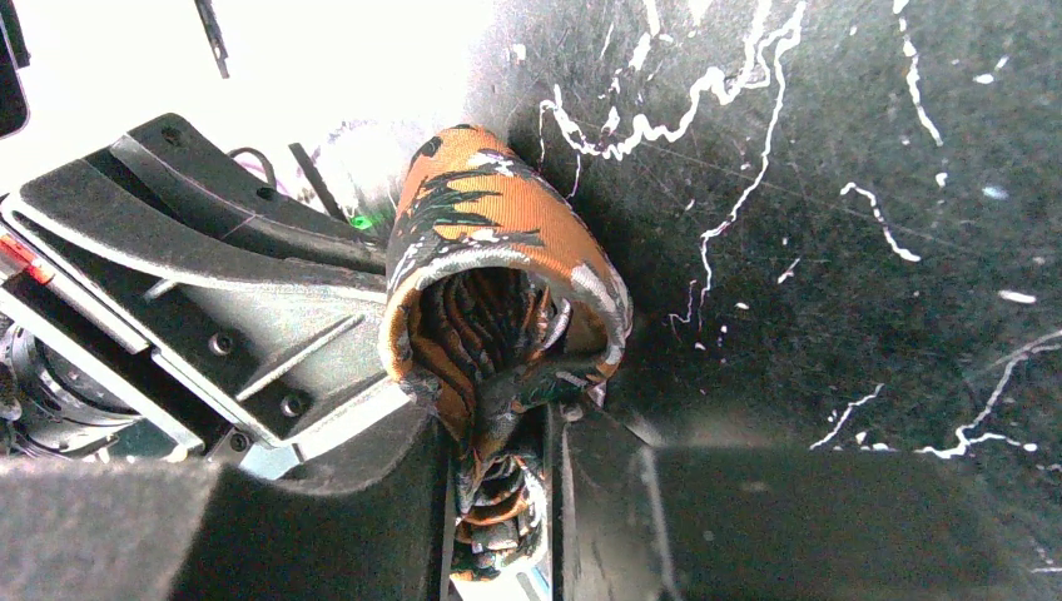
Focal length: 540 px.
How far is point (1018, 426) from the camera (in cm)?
6.7
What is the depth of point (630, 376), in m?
0.139
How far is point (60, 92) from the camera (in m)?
0.489
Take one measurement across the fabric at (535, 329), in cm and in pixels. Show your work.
Real size ≈ 4.7 cm
Endpoints: (395, 379), (628, 297)
Size in the image = √((628 − 395)² + (379 − 297)²) = 247 px
